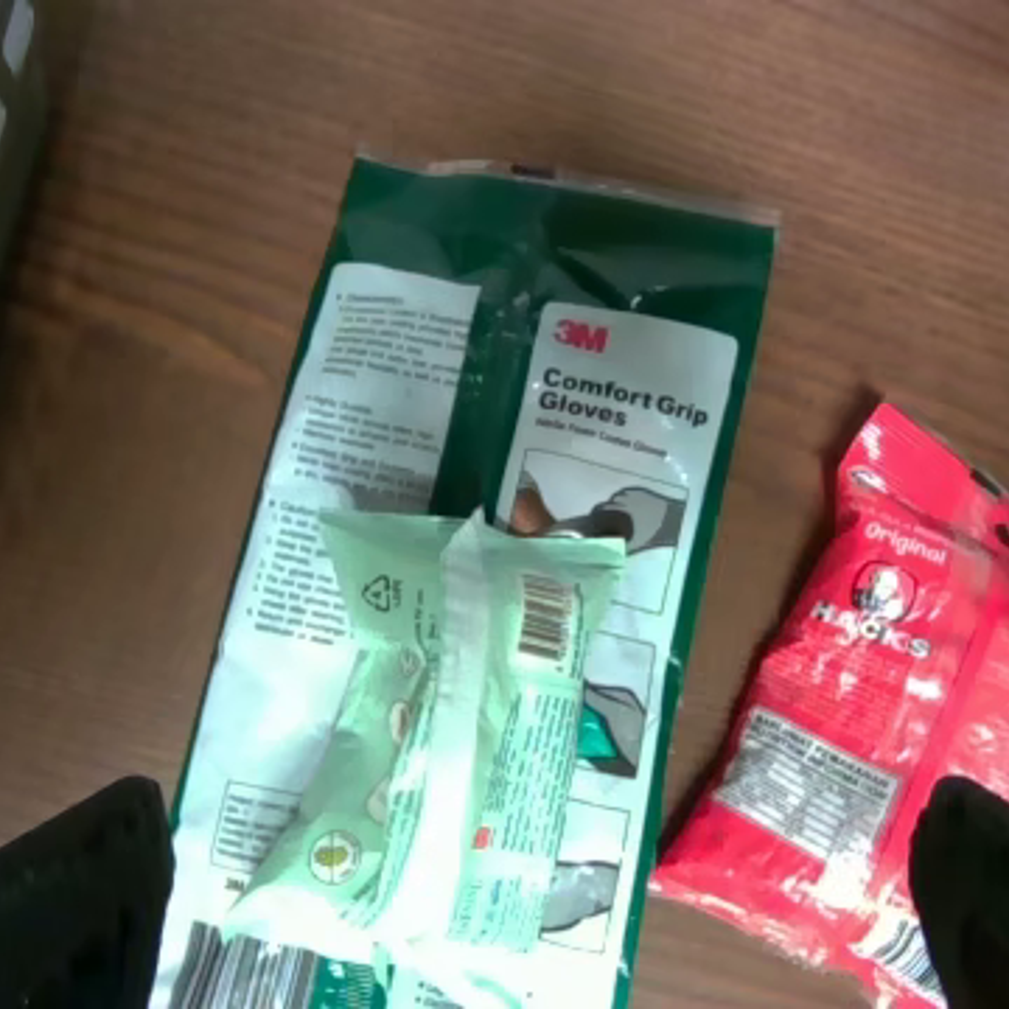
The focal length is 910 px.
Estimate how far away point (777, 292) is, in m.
0.32
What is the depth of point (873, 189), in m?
0.33
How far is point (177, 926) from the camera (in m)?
0.24
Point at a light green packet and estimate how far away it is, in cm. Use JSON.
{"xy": [435, 794], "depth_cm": 21.8}
